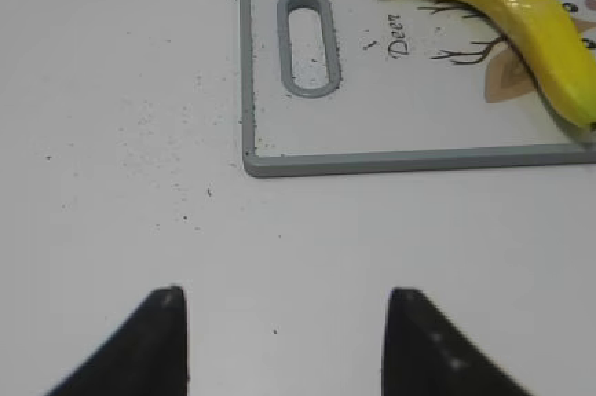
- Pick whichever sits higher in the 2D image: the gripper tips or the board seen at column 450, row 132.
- the board seen at column 450, row 132
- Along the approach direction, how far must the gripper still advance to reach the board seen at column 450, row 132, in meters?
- 0.293 m
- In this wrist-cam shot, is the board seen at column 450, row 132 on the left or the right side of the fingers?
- right
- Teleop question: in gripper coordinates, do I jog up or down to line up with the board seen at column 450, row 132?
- down
